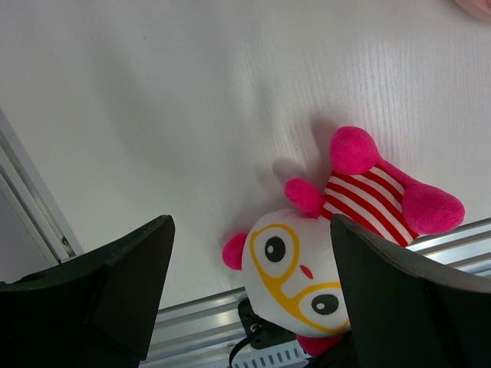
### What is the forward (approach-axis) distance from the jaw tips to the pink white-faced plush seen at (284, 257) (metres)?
Roughly 0.029 metres.

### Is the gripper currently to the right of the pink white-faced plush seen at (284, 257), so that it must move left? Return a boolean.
False

